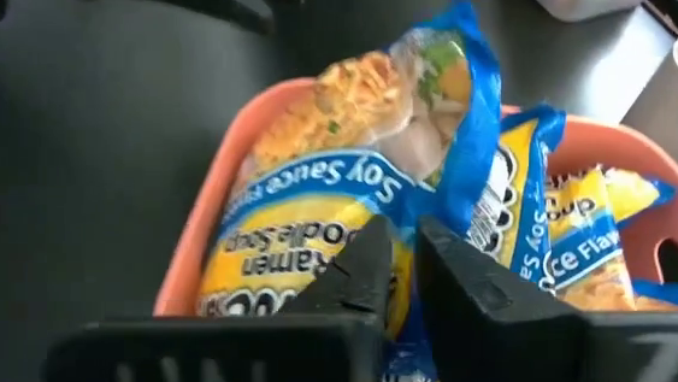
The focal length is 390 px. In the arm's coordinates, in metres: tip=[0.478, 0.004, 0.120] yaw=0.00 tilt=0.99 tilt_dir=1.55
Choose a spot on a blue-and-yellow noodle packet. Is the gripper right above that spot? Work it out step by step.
Blue-and-yellow noodle packet: pixel (396, 111)
Spot straight below the gripper: (385, 336)
Offset right in the image ≈ -0.003 m
Offset up in the image ≈ 0.039 m
Image right, in the arm's axes = (cos(yaw), sin(yaw)) = (cos(0.00), sin(0.00)) = (1.000, 0.000)
Image up, in the arm's axes = (-sin(yaw), cos(yaw)) = (0.000, 1.000)
Move = offset right · image right + offset up · image up = -0.003 · (1.000, 0.000) + 0.039 · (0.000, 1.000) = (-0.003, 0.039) m
Target = tip + move = (0.478, 0.004) + (-0.003, 0.039) = (0.475, 0.043) m
Length of the move = √((-0.003)² + 0.039²) = 0.039 m
Lined up (within 0.02 m)? 0.039 ≥ 0.02, so no
